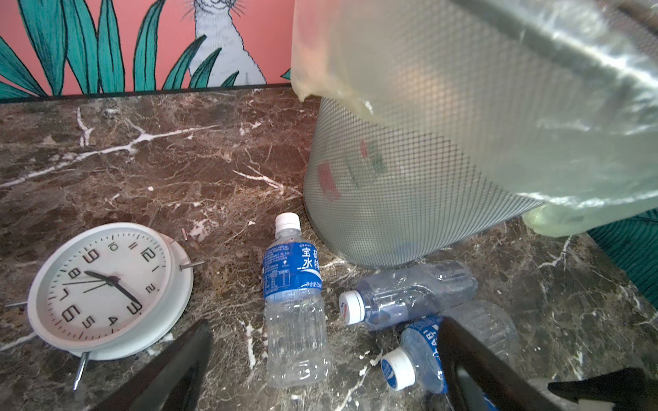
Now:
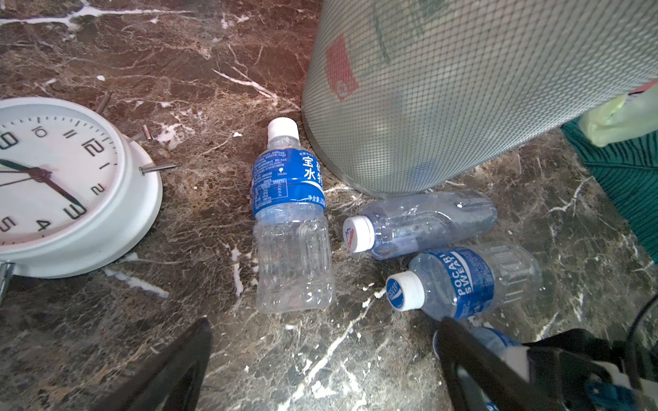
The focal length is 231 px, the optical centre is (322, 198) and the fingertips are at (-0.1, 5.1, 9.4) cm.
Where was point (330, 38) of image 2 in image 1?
[319, 159]
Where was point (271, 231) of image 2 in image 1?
[277, 314]
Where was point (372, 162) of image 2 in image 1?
[361, 244]
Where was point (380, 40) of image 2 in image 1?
[351, 174]
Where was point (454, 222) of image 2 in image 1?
[435, 294]
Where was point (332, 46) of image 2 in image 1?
[321, 165]
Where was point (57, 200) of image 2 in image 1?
[122, 299]
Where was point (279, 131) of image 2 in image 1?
[284, 224]
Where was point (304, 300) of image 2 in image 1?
[303, 376]
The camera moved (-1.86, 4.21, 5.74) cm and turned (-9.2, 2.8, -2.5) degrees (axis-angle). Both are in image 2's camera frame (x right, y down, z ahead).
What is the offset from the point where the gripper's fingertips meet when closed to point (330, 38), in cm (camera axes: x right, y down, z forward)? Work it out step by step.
Same point in image 1: (319, 159)
Lens distortion: small, but non-square pixels can throw off triangulation
Estimated depth ≈ 18.7 cm
Right of the camera ≈ 0.6 cm
Down from the camera ≈ -12.1 cm
Offset = (right, down, depth) - fingertips = (0.6, -12.1, 18.7) - (-0.1, 5.1, 9.4) = (0.7, -17.2, 9.3) cm
Would the fingertips close on that exact spot? no
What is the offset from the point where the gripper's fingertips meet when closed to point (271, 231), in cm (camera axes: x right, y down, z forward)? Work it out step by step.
Same point in image 1: (277, 314)
Lens distortion: small, but non-square pixels can throw off triangulation
Estimated depth ≈ 17.7 cm
Right of the camera = (x - centre x) × depth / focal length = (271 - 322) × 17.7 / 231 = -3.9 cm
Down from the camera = (y - centre y) × depth / focal length = (231 - 198) × 17.7 / 231 = 2.5 cm
Offset = (right, down, depth) - fingertips = (-3.9, 2.5, 17.7) - (-0.1, 5.1, 9.4) = (-3.8, -2.6, 8.3) cm
Would the fingertips close on that exact spot? no
